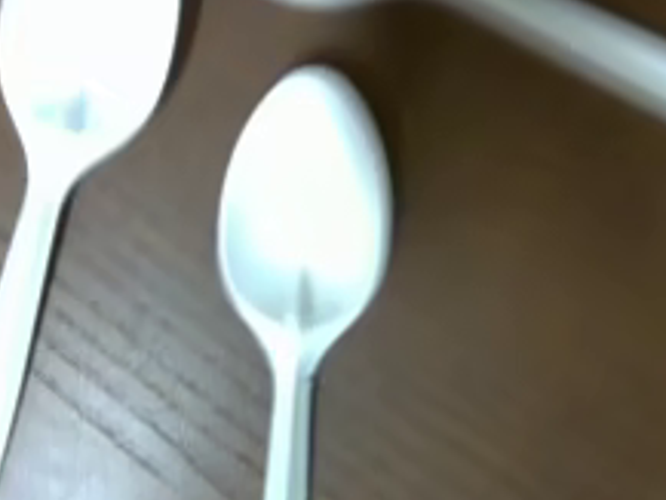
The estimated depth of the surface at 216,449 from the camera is 24.1 cm.
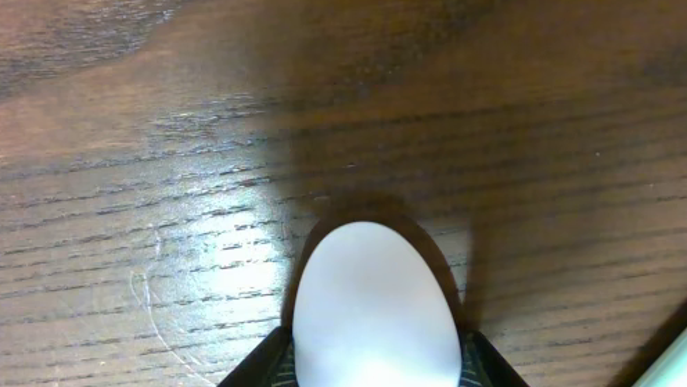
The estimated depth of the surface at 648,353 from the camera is 9.0 cm.
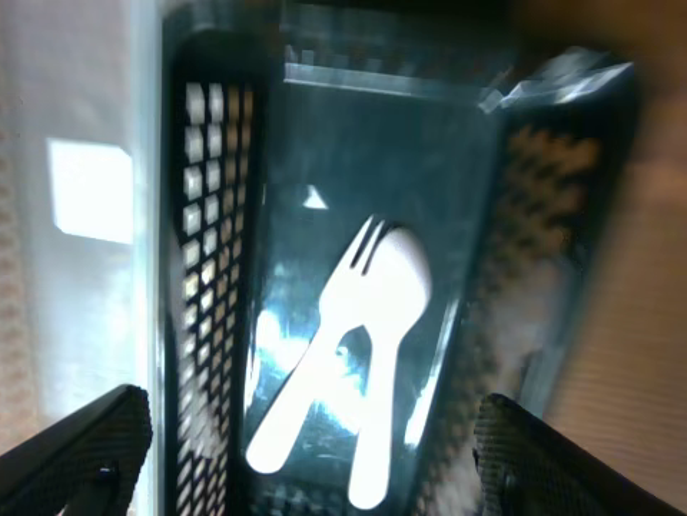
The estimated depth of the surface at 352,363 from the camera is 23.9 cm.
